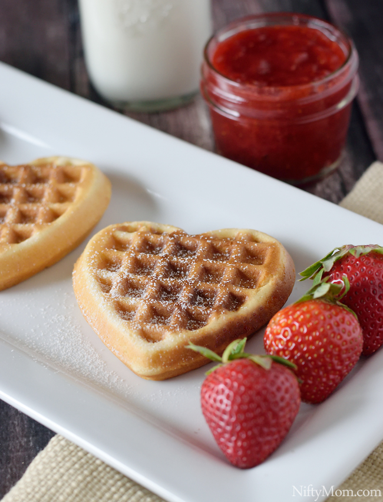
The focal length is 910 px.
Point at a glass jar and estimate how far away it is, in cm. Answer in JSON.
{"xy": [282, 109], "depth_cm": 40.0}
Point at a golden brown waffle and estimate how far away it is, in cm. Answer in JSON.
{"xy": [177, 292], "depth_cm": 35.3}
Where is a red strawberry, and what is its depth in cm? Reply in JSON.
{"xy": [248, 403], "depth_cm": 28.8}
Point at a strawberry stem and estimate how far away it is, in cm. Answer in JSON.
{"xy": [240, 354], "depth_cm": 29.6}
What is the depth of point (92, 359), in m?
0.348
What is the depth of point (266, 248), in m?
0.362
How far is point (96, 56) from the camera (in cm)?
46.9
